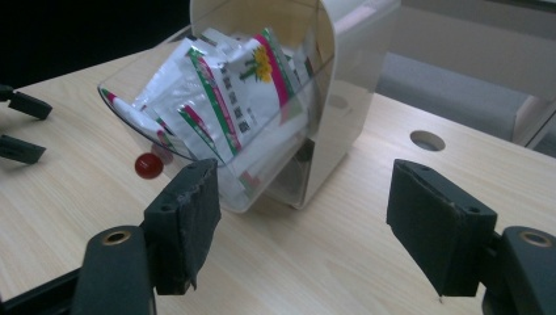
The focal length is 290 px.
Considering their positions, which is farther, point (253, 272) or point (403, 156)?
point (403, 156)

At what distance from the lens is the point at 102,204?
29.1 cm

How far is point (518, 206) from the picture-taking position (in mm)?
327

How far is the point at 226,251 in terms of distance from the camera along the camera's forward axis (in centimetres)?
26.1

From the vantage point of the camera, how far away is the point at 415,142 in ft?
1.353

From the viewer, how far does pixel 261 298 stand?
23.2 centimetres

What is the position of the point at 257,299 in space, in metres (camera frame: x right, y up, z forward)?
(-0.016, -0.115, 0.231)

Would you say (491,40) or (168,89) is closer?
(168,89)

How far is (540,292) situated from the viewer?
0.049 metres

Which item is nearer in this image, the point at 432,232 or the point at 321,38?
the point at 432,232

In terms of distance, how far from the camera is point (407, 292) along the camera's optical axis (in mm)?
243

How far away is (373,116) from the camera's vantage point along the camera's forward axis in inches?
17.74

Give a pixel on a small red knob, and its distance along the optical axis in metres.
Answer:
(148,166), 0.176 metres

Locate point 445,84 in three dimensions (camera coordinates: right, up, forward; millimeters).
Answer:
(1176, 514, 1973)

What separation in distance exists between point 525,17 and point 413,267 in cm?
141.4

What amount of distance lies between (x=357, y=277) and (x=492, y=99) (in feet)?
7.066

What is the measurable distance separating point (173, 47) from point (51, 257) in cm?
20.9

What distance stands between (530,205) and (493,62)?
4.184ft
